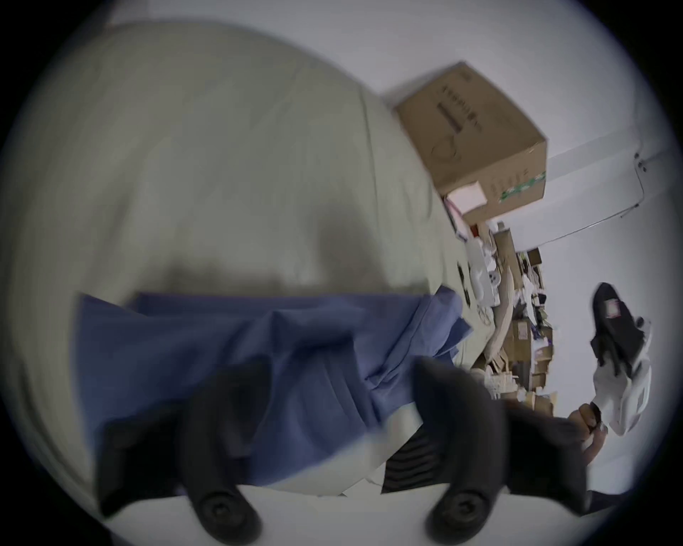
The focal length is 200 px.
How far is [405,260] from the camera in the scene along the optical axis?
0.315 meters

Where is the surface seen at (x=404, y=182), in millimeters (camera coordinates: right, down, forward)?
(148, -217, 432)

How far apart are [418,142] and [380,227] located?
0.697 meters

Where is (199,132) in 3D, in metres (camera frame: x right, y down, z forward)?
(-0.147, -0.147, 0.140)

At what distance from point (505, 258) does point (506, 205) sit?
75.4 centimetres

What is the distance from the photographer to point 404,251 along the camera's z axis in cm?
32.1

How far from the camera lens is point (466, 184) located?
1.996ft

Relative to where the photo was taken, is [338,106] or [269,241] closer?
[269,241]

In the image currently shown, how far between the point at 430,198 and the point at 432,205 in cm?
2.7

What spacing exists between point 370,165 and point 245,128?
23.2 centimetres

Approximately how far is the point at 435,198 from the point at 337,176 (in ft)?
1.509

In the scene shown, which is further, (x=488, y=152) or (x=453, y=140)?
(x=453, y=140)

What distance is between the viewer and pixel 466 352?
0.440 metres

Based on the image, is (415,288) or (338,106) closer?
(415,288)

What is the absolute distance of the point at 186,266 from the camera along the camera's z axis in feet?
0.380

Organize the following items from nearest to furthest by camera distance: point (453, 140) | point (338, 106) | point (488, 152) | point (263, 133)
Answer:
point (263, 133), point (338, 106), point (488, 152), point (453, 140)

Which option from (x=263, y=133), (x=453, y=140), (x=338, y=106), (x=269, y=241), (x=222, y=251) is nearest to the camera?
(x=222, y=251)

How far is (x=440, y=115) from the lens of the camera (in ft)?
2.030

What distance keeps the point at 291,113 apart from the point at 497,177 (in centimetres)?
74.1

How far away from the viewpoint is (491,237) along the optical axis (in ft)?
4.010

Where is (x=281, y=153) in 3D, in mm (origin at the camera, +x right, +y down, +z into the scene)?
(-72, -142, 205)

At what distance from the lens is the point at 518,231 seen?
1876mm

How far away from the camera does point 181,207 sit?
0.396 feet
